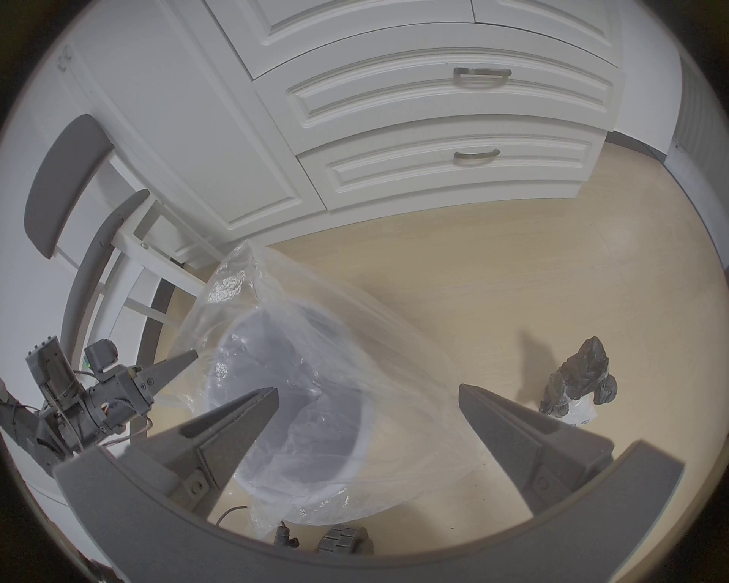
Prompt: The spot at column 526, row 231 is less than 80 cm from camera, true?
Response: yes

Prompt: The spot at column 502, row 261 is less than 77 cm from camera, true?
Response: yes

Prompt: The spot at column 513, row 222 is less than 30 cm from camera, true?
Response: no

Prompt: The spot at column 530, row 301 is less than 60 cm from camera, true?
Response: yes

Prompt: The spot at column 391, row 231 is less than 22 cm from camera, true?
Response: no

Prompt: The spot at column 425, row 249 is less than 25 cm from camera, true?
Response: no

